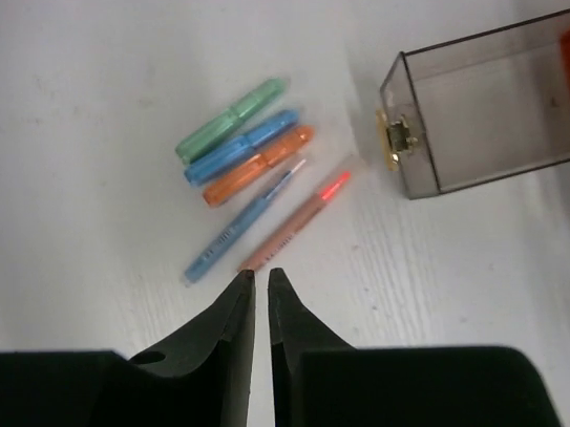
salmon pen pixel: 296,227
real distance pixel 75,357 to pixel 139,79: 292 mm
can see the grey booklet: No
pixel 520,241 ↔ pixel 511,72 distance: 115 mm
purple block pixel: No purple block in this image
